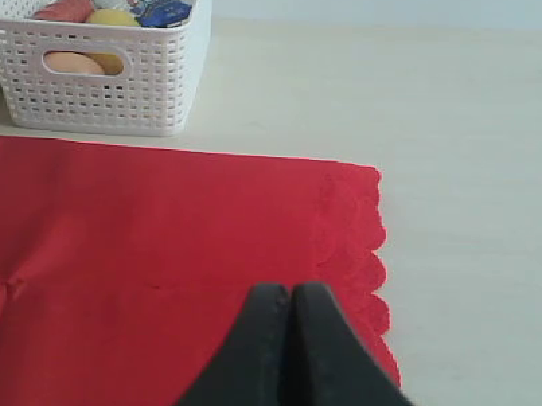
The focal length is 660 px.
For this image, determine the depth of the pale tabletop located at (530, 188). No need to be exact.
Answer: 0.46 m.
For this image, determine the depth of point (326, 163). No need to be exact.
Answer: 0.45 m.
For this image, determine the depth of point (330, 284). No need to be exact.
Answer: 0.37 m.
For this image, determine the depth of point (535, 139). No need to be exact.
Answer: 0.51 m.
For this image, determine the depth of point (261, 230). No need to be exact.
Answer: 0.40 m.
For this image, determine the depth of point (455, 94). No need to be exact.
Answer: 0.56 m.
